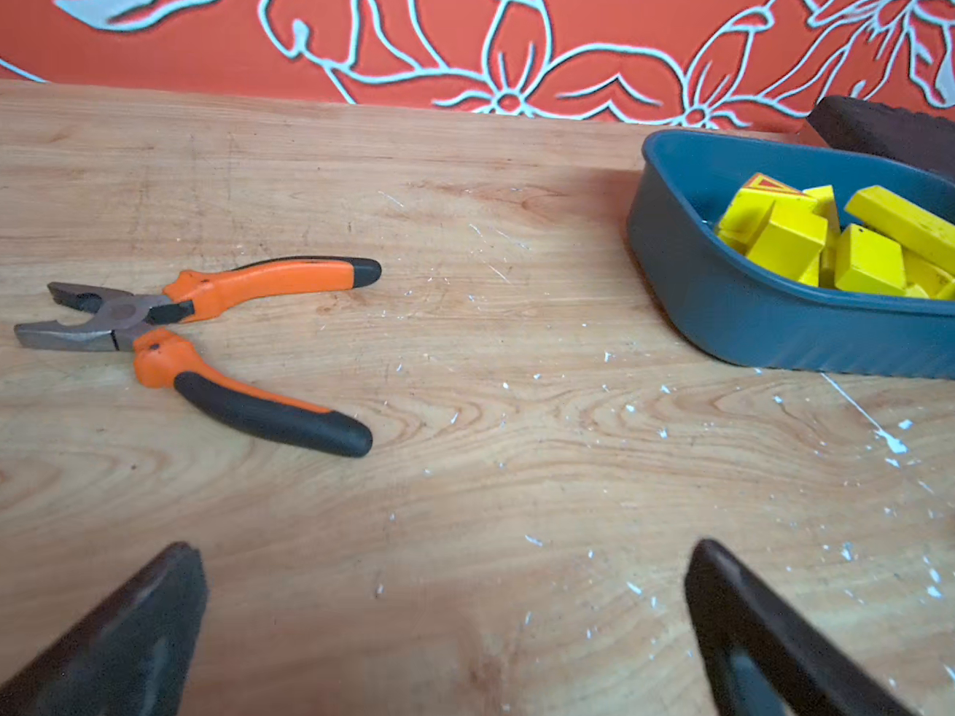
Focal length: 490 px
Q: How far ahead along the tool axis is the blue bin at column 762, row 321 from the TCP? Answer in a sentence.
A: It's 15.3 centimeters.
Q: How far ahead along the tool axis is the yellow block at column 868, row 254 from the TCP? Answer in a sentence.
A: It's 21.2 centimeters.
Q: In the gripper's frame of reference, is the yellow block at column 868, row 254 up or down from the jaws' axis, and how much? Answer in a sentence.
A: You'd move 2.9 centimeters down.
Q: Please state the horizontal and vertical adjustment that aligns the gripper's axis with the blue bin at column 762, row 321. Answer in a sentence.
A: Move the gripper 16.3 centimeters right and 3.9 centimeters down.
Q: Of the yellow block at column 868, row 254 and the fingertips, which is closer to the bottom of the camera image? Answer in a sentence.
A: The fingertips are closer to the bottom edge than the yellow block at column 868, row 254.
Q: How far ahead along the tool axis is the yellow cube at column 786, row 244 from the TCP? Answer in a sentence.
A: It's 19.6 centimeters.
